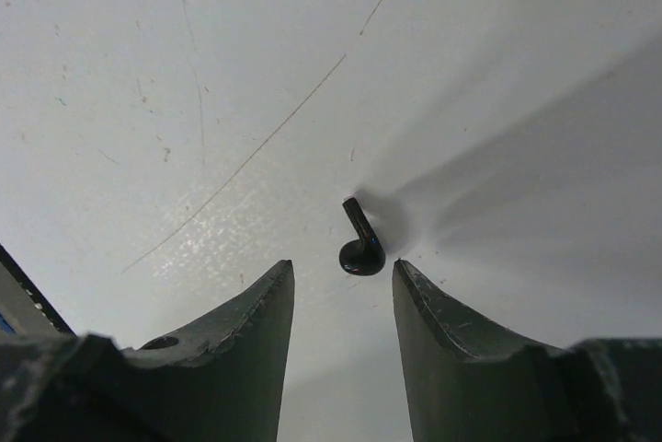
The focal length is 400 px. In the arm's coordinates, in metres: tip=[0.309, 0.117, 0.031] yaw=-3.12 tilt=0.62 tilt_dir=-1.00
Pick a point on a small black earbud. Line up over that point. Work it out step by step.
Small black earbud: at (361, 255)
Going straight down, the gripper lands at: (351, 257)
Error right in the image ≈ 0.004 m
Error up in the image ≈ 0.001 m
Image right, in the arm's axes = (cos(yaw), sin(yaw)) = (cos(-3.12), sin(-3.12)) = (-1.000, -0.022)
Image up, in the arm's axes = (-sin(yaw), cos(yaw)) = (0.022, -1.000)
Move = error right × image right + error up × image up = 0.004 × (-1.000, -0.022) + 0.001 × (0.022, -1.000) = (-0.004, -0.001) m
New position = tip + move = (0.309, 0.117) + (-0.004, -0.001) = (0.305, 0.116) m
Length of the move = √((-0.004)² + (-0.001)²) = 0.004 m
Lined up before the move (within 0.02 m)? 0.004 < 0.02, so yes
